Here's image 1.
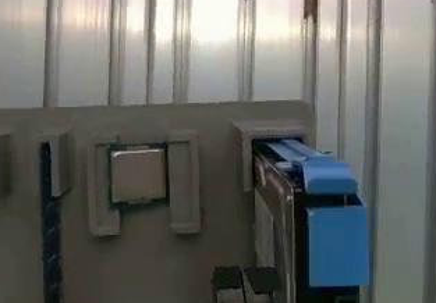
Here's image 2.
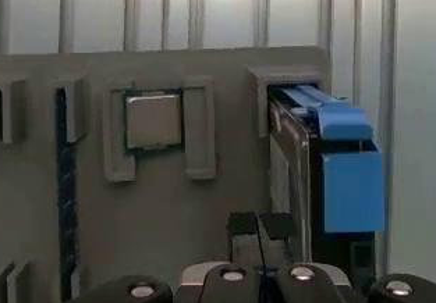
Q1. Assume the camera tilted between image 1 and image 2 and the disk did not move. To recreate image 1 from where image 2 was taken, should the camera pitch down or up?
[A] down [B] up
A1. B

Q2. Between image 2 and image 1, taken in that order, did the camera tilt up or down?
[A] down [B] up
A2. B

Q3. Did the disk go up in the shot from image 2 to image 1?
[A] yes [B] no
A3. B

